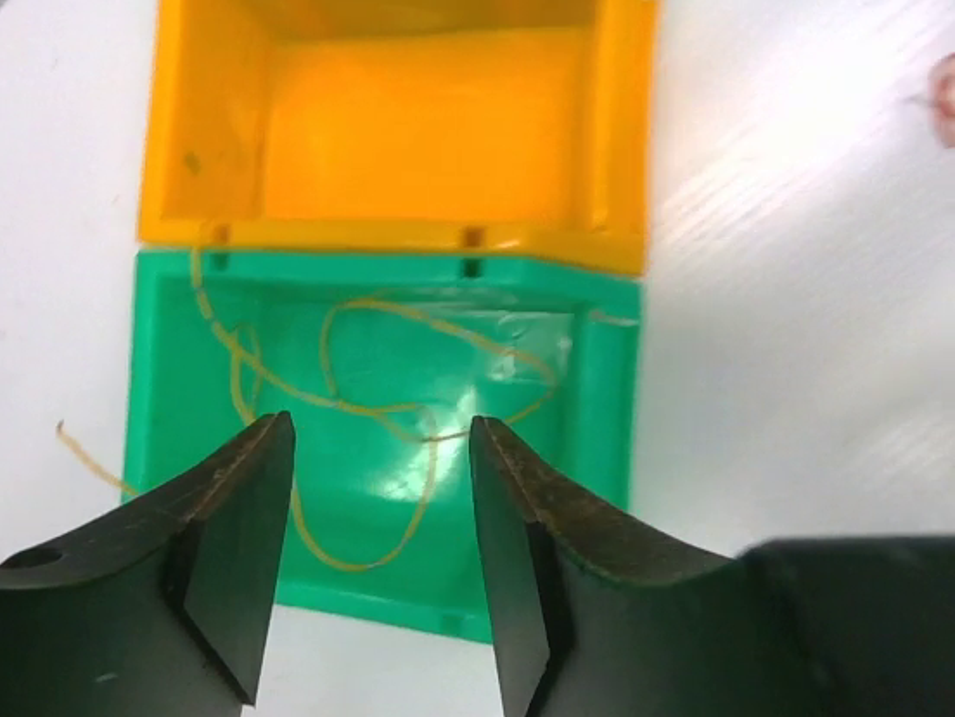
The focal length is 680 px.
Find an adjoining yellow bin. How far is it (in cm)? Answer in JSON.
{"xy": [398, 90], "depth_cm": 29.9}
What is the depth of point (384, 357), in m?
0.298
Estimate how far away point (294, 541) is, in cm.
27.0
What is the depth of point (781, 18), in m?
0.263
